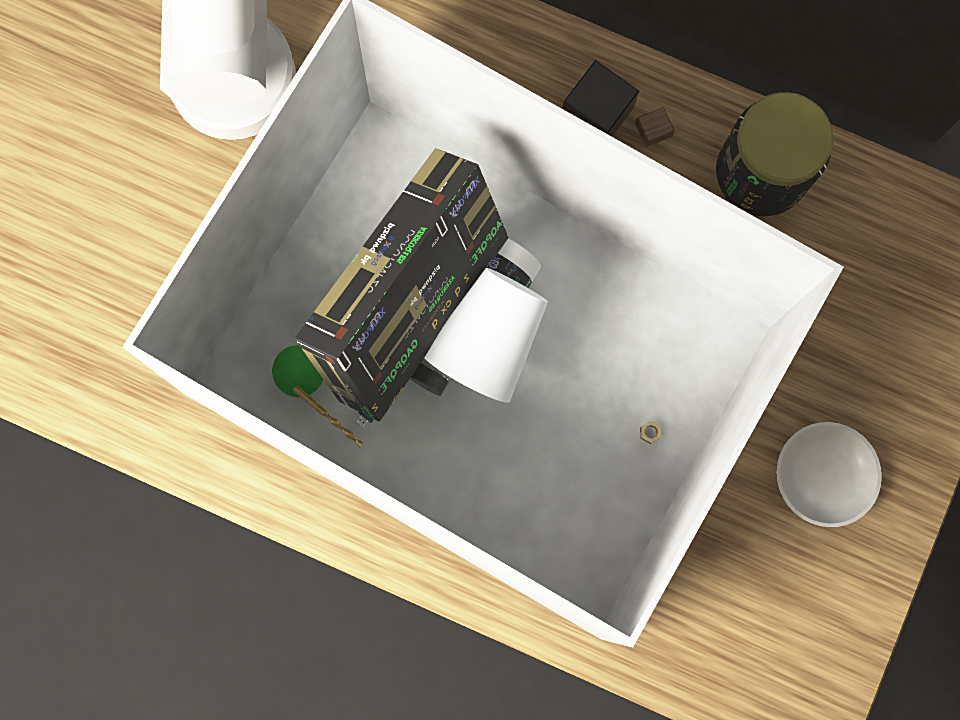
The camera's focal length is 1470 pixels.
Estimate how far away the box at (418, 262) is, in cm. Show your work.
Actual span ≈ 19.4 cm
Edge pixels: (330, 389), (481, 174)
Span in the image = √((481 − 330)² + (389 − 174)²) = 263 px
Depth = focal length × actual span ÷ span in the image = 1470 × 19.4 ÷ 263 = 108.4 cm
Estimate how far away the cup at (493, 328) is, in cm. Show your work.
Actual span ≈ 8.6 cm
Edge pixels: (464, 384), (518, 283)
Span in the image = √((518 − 464)² + (384 − 283)²) = 115 px
Depth = focal length × actual span ÷ span in the image = 1470 × 8.6 ÷ 115 = 109.9 cm
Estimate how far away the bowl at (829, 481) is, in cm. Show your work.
Actual span ≈ 8.5 cm
Edge pixels: (829, 422), (829, 526)
Span in the image = 526 − 422 = 104 px
Depth = focal length × actual span ÷ span in the image = 1470 × 8.5 ÷ 104 = 120.1 cm
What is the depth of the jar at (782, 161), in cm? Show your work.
Actual span ≈ 7.8 cm
Edge pixels: (737, 122), (811, 185)
Span in the image = √((811 − 737)² + (185 − 122)²) = 97 px
Depth = focal length × actual span ÷ span in the image = 1470 × 7.8 ÷ 97 = 118.2 cm
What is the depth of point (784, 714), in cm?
118.2
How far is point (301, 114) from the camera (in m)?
1.084
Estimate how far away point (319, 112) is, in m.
1.127
